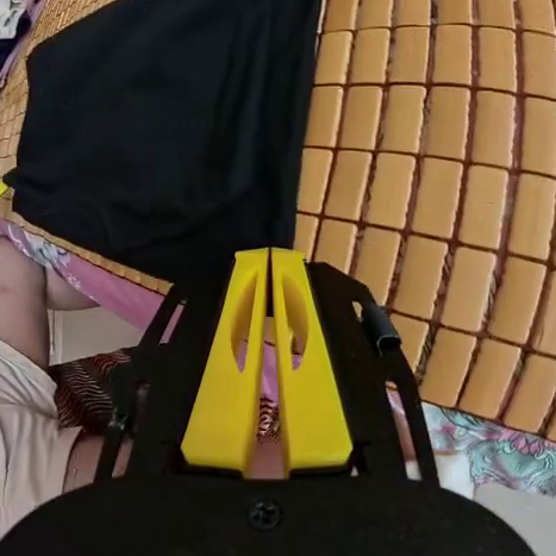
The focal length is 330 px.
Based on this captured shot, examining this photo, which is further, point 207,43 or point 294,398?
point 207,43

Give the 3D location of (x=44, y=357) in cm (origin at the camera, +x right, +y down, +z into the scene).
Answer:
(-40.2, 14.6, 48.6)

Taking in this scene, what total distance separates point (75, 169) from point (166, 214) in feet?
0.540

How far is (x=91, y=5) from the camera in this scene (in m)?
0.352

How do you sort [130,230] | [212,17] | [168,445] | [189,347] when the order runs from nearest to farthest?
[168,445] → [189,347] → [212,17] → [130,230]

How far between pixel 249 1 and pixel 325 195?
0.170 m

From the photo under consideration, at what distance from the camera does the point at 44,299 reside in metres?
0.586

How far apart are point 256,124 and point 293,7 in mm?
93

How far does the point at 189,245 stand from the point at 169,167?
6.6 cm

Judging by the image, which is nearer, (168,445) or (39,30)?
(168,445)

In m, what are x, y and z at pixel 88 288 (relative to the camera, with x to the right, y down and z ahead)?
(-0.228, 0.016, 0.364)

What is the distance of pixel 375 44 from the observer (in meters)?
0.165

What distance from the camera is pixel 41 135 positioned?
0.342m

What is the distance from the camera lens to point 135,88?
0.260 m

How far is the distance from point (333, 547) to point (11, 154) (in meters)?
0.744

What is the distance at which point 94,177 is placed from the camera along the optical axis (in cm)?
29.6

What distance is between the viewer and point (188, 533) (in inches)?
1.69

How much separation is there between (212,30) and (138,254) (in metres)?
0.196

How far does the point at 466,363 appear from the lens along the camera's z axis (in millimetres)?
151

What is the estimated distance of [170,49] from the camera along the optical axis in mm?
234

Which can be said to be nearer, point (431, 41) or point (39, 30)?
point (431, 41)

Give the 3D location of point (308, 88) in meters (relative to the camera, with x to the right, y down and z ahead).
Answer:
(0.020, -0.116, 0.185)

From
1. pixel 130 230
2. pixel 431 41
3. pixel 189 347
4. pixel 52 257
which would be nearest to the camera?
pixel 189 347
